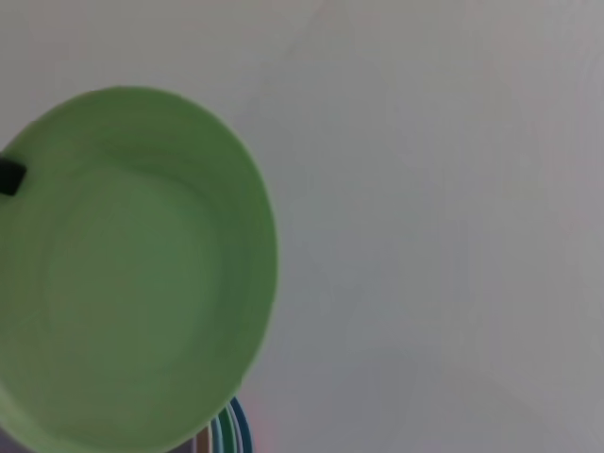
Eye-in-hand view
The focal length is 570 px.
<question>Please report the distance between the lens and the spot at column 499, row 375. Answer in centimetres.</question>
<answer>54.2 centimetres</answer>
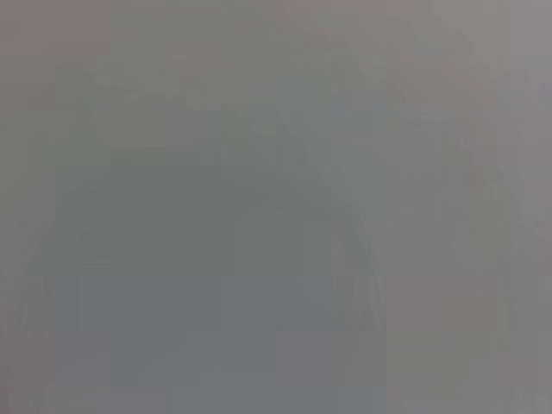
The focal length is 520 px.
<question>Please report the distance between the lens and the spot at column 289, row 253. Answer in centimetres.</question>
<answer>41.4 centimetres</answer>
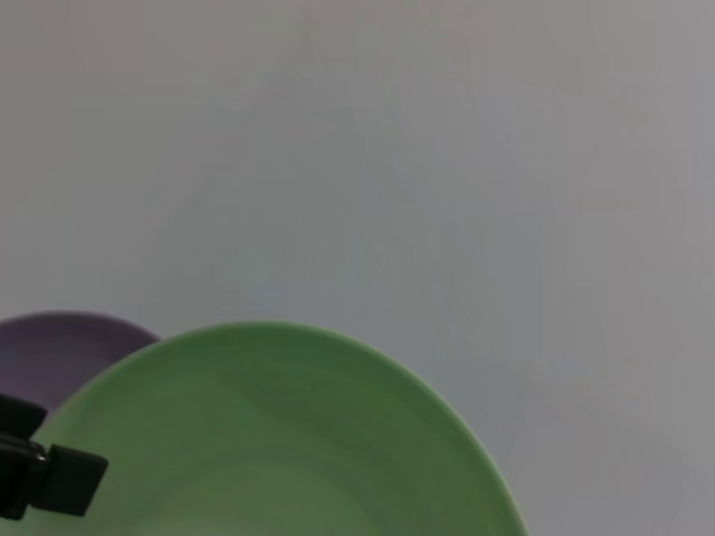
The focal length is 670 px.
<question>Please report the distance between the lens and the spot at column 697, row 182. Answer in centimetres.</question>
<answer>57.5 centimetres</answer>
